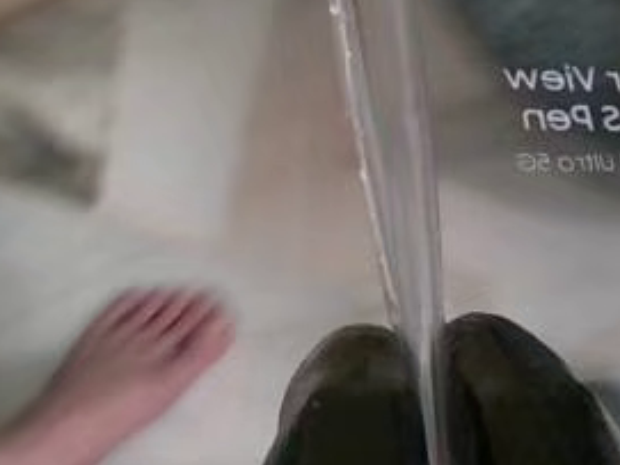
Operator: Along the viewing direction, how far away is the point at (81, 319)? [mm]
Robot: 790mm.
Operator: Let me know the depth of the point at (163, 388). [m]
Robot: 0.706m.
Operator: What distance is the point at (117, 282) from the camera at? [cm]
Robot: 78.0cm.
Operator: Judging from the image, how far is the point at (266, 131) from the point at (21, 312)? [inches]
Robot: 10.8in.
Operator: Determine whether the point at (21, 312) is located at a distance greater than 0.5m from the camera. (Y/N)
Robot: Y.
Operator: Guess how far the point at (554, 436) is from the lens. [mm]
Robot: 69mm.
